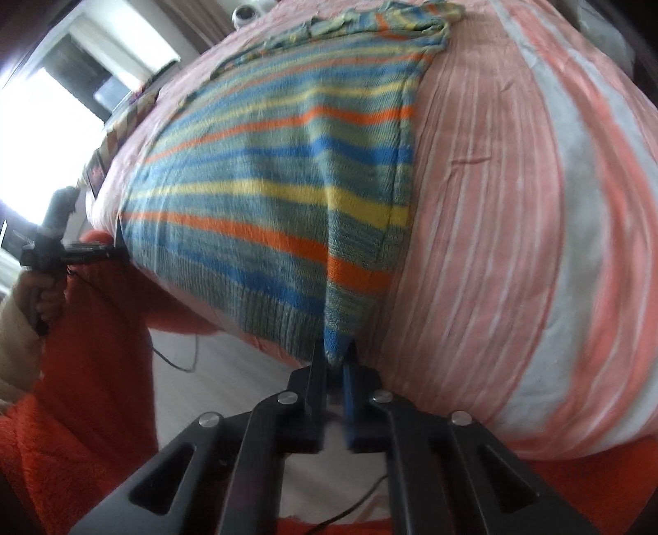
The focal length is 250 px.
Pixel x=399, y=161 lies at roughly 9.9 centimetres from the camera.
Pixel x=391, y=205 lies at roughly 9.9 centimetres from the camera.
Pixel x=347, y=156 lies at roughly 10.5 centimetres from the camera.
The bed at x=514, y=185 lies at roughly 7.7 centimetres from the camera.
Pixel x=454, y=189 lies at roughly 8.7 centimetres from the camera.
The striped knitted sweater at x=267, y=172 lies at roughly 12.3 centimetres from the camera.
